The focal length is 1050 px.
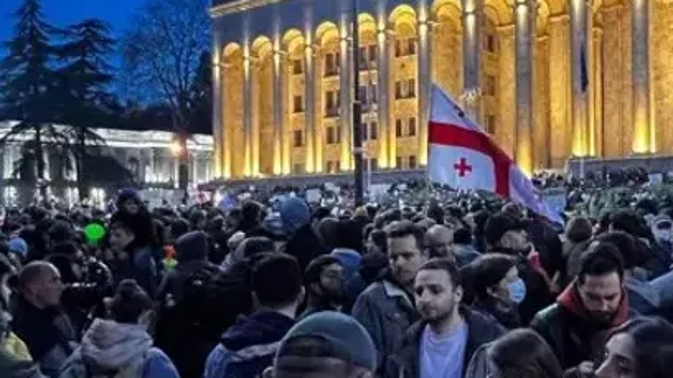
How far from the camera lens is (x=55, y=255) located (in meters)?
8.36

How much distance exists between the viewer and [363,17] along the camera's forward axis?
62391 mm

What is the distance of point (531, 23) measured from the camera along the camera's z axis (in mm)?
52096

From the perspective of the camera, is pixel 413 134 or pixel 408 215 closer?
pixel 408 215

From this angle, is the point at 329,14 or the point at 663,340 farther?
the point at 329,14

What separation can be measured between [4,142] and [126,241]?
111ft

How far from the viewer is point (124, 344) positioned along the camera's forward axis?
4511 millimetres

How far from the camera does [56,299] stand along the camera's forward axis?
6014 mm

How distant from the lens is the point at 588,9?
48819mm

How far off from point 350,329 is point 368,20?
60.1 meters

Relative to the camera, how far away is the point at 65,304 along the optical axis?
7156 millimetres

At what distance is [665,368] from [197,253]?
5528 millimetres

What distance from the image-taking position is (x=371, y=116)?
6095cm

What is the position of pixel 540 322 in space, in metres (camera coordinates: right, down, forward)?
(1.02, 0.67, 5.20)

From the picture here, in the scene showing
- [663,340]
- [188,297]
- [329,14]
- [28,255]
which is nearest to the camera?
[663,340]

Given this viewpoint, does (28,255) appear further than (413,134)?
No

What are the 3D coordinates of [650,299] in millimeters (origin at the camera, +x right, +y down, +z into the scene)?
(1864, 658, 6078)

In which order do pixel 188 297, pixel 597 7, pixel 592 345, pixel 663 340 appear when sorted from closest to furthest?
pixel 663 340, pixel 592 345, pixel 188 297, pixel 597 7

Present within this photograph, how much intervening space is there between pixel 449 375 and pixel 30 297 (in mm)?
2386

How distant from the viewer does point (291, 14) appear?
216 ft

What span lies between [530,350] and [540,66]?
53570 mm

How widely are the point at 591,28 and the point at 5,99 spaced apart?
87.3 ft

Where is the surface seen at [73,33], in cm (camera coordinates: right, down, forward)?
(-1031, -615, 4414)
